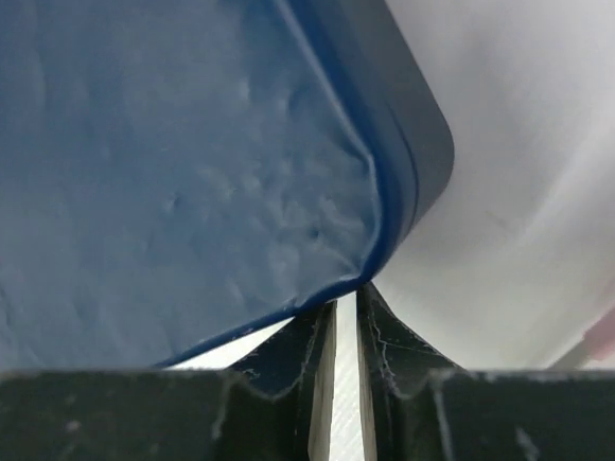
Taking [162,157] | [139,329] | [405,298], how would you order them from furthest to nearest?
1. [405,298]
2. [139,329]
3. [162,157]

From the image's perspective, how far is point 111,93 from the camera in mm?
115

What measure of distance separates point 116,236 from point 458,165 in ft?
0.34

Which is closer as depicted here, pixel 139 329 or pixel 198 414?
pixel 198 414

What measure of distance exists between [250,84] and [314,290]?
0.05 m

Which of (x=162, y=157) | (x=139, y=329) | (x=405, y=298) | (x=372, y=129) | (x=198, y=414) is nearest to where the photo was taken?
(x=198, y=414)

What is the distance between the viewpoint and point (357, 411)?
18.6 centimetres

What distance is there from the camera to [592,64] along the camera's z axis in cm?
11.9

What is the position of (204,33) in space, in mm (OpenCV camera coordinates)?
(-21, -41, 98)

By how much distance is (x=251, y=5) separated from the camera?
9.1 cm

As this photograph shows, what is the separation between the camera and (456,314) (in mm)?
156

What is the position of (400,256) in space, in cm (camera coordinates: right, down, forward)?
(3.3, 0.9, 15.9)

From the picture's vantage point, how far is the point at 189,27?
0.10 m

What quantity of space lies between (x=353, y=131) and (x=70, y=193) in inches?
3.35

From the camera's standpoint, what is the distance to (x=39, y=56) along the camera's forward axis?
0.12 meters

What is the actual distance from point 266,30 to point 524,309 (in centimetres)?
11.7

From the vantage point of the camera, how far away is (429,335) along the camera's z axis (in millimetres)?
162

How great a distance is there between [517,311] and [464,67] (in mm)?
80

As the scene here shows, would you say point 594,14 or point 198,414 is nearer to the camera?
point 198,414

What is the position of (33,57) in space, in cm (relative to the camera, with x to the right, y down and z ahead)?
(-6.9, -4.4, 12.3)

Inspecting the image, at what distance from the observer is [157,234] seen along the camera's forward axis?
0.12 metres

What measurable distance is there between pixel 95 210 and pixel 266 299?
55mm

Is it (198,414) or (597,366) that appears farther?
(597,366)
